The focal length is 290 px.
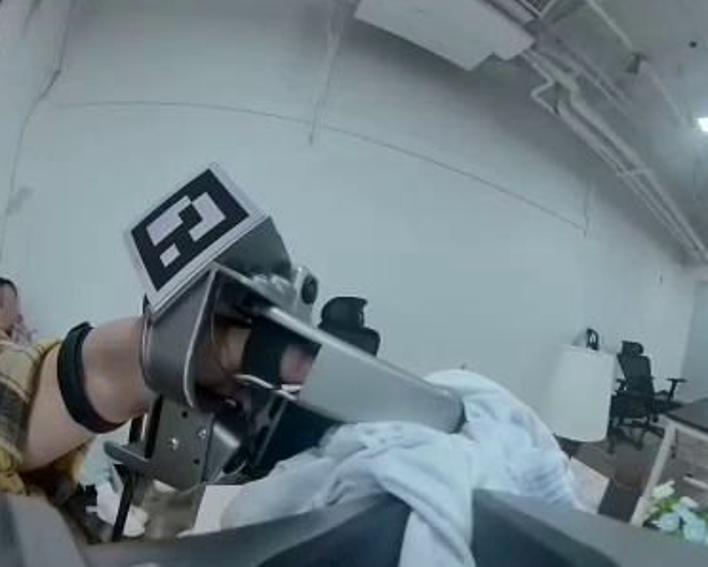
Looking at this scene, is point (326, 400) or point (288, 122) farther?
point (288, 122)

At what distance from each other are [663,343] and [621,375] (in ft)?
6.84

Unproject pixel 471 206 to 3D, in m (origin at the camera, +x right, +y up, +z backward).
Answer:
(0.800, 0.578, -1.941)

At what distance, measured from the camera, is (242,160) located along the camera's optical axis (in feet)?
5.29

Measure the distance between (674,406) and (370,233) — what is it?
3.41m

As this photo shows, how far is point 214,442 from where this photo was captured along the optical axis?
0.13 meters

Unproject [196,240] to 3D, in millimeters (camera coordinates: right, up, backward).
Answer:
(-72, 21, -134)

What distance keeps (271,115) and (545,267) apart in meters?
2.29

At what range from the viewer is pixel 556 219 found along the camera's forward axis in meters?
2.14

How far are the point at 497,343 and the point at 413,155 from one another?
1512mm

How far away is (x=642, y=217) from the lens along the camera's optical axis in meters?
2.56

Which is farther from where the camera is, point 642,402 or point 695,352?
point 695,352

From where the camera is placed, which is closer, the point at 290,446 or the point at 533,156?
the point at 290,446

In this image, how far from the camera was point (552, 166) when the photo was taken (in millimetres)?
2140

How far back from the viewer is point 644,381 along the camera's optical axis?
1.91 metres

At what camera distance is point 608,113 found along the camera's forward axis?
1965 millimetres

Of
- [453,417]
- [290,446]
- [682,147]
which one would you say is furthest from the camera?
[682,147]

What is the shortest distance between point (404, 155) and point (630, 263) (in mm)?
3078

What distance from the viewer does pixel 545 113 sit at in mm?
2136

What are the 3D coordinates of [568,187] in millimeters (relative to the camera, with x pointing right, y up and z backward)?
(1902, 1008, -2185)

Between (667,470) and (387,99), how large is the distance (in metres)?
3.71

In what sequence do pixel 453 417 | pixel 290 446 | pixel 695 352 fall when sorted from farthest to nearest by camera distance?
pixel 695 352
pixel 290 446
pixel 453 417

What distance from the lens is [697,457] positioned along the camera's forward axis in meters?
1.07
